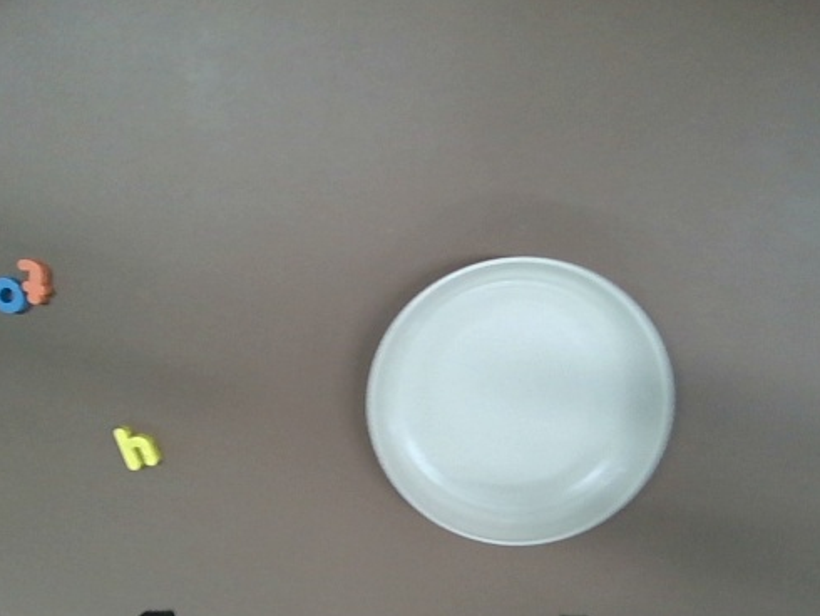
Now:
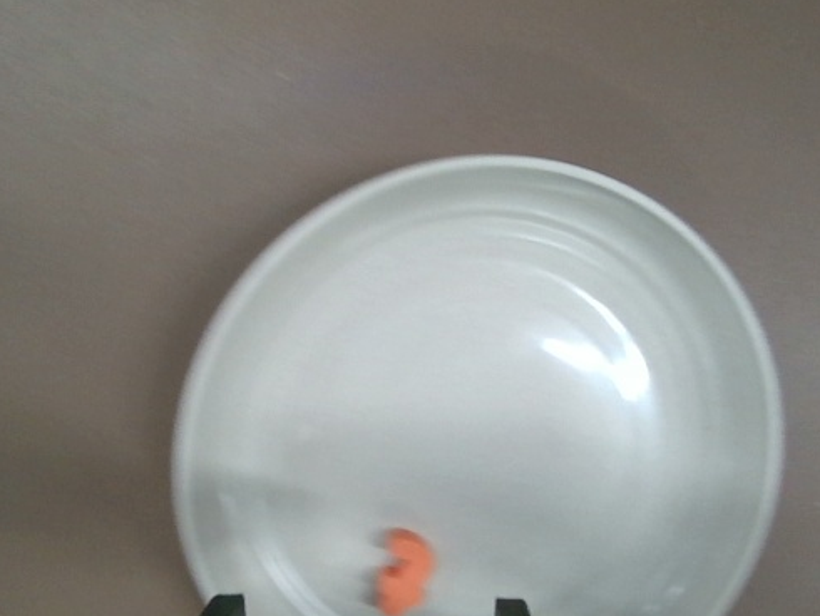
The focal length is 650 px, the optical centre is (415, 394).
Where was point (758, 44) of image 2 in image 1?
[640, 159]
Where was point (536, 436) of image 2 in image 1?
[542, 384]
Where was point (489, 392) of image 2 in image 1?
[514, 365]
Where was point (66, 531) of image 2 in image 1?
[323, 451]
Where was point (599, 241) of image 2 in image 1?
[557, 284]
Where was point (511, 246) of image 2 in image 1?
[513, 293]
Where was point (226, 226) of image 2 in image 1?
[376, 302]
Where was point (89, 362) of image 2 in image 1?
[324, 373]
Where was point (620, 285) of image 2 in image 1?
[573, 303]
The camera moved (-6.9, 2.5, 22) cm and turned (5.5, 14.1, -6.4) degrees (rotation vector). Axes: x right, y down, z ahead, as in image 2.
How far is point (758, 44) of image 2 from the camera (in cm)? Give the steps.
Same point in image 1: (640, 159)
Lens distortion: small
Without the rotation = (640, 159) rotated by (-5.5, -14.1, 6.4) degrees = (487, 254)
Parallax in x = 487 - 758 = -271 px
Pixels from centre = 487 - 415 = 72 px
Depth = (focal length · move right - pixels from centre · move ahead) / parallax = (650 · (-6.9) - 72 · 22) / (-271) = (-4485 - 1584) / (-271) = -6069 / (-271) = 22.4 cm
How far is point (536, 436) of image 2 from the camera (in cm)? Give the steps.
Same point in image 1: (542, 384)
Lens distortion: small
Without the rotation = (542, 384) rotated by (-5.5, -14.1, 6.4) degrees = (378, 451)
Parallax in x = 378 - 536 = -158 px
Pixels from centre = 378 - 415 = -37 px
Depth = (focal length · move right - pixels from centre · move ahead) / parallax = (650 · (-6.9) - (-37) · 22) / (-158) = (-4485 - (-814)) / (-158) = -3671 / (-158) = 23.2 cm
